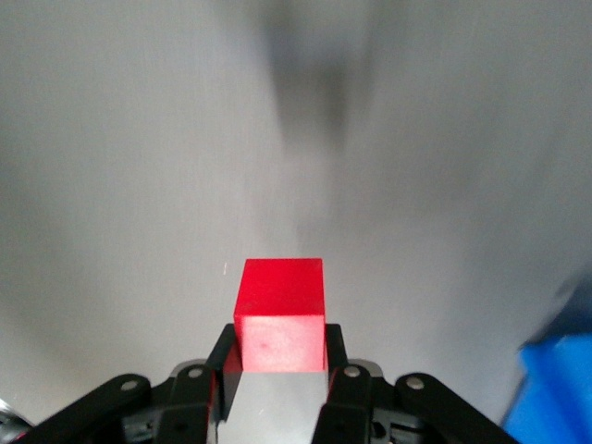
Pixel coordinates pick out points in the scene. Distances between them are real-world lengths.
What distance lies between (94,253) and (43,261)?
0.04 metres

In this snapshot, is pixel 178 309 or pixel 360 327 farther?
pixel 360 327

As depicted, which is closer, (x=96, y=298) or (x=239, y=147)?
(x=239, y=147)

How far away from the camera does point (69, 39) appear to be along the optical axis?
6.86 inches

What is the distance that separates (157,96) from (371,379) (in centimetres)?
17.4

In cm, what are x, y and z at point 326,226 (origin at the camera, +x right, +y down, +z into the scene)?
(1.9, 0.2, 25.2)

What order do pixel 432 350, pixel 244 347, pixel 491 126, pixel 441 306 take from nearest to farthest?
1. pixel 244 347
2. pixel 491 126
3. pixel 441 306
4. pixel 432 350

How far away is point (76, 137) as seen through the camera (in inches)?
8.09

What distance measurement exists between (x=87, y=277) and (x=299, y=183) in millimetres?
184

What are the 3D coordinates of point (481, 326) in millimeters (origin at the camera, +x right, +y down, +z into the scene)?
(173, 98, 336)

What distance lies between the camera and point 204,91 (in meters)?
0.19

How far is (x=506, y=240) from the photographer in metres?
0.27

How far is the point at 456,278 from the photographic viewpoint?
11.50 inches

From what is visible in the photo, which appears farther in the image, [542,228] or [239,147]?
[542,228]

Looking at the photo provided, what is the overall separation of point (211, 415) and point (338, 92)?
6.52 inches

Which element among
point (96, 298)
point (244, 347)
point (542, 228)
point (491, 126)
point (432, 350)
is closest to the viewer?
point (244, 347)

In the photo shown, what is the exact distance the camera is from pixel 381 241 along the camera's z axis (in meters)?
0.26

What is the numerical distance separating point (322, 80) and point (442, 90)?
0.07 meters

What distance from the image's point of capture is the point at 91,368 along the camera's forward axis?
36.1 centimetres

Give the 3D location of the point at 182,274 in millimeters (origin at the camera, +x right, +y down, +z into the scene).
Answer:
(-90, 40, 278)

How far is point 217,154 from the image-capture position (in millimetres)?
216

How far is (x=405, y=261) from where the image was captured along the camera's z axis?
0.28 m

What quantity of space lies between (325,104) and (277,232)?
0.316ft
